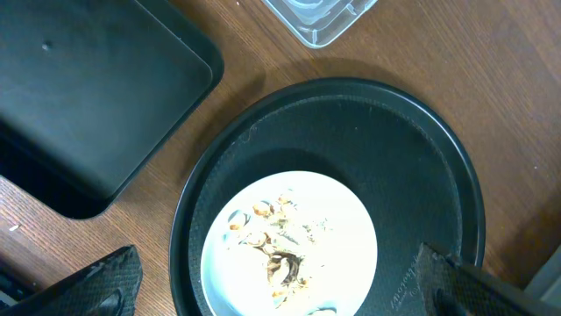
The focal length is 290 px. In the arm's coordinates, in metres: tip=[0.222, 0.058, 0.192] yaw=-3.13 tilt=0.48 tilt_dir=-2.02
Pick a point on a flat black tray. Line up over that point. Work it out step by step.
Flat black tray: pixel (79, 96)
Spot straight below the gripper: (234, 185)
Gap right in the picture ≈ -0.141 m
Gap up in the picture ≈ 0.083 m
Picture right, in the arm's axes = (cos(yaw), sin(yaw)) = (cos(-3.13), sin(-3.13)) = (-1.000, -0.012)
Picture up, in the arm's axes = (-sin(yaw), cos(yaw)) = (0.012, -1.000)
Move = gap right × picture right + gap up × picture up = -0.141 × (-1.000, -0.012) + 0.083 × (0.012, -1.000) = (0.142, -0.081) m
Goal = tip + move = (0.222, 0.058) + (0.142, -0.081) = (0.364, -0.023) m
Distance to move = √(0.142² + (-0.081)²) = 0.163 m
Already lined up (within 0.02 m)? 0.163 ≥ 0.02, so no
